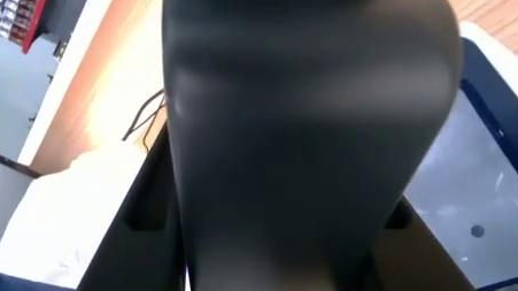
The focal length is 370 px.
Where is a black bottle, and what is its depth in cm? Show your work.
Location: (311, 41)
Edge pixels: (169, 123), (442, 123)
Apparent span = 442 - 169 = 273 px
Real span ≈ 3.6 cm
Depth = focal length × real span / apparent span = 370 × 3.6 / 273 = 4.9 cm
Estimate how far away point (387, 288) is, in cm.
7.0
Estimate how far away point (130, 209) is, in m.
0.08
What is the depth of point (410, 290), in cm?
7.0
